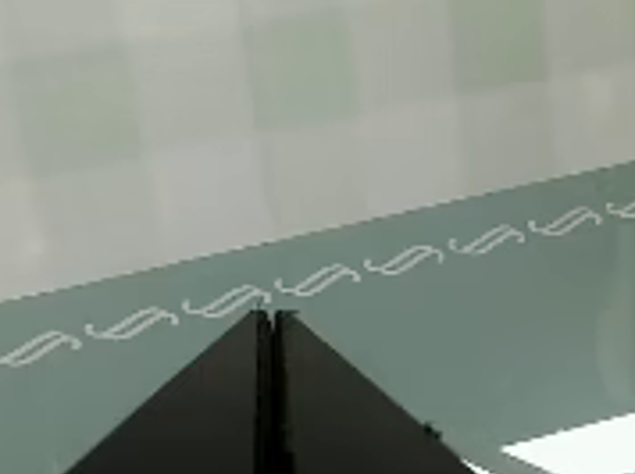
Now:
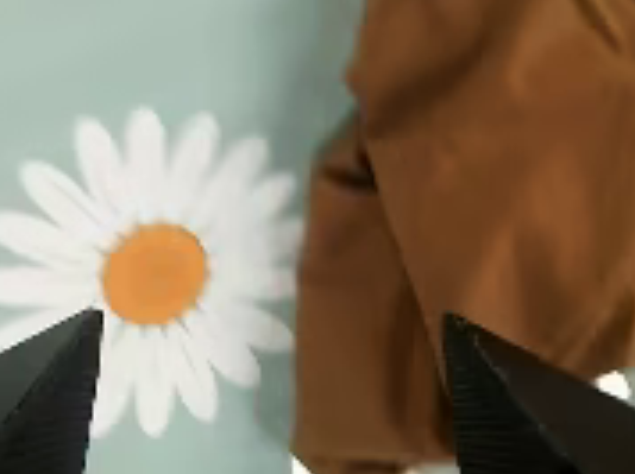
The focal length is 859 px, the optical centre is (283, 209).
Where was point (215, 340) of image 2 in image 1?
out of view
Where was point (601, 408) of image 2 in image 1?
on the gripper
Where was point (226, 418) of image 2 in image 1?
out of view
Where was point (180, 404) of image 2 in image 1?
out of view
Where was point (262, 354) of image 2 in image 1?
out of view
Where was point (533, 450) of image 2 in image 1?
on the gripper
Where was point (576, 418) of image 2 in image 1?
on the gripper
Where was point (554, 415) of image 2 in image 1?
on the gripper
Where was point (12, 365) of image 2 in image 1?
on the gripper
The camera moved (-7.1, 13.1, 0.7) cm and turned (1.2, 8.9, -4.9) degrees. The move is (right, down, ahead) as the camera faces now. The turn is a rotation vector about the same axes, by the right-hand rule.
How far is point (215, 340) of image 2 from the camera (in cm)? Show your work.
Same point in image 1: out of view, so can't triangulate
Depth by eye ≈ 31.2 cm
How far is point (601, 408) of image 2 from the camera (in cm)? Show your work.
Same point in image 1: it moves with the camera, so can't triangulate
Depth by eye ≈ 8.9 cm
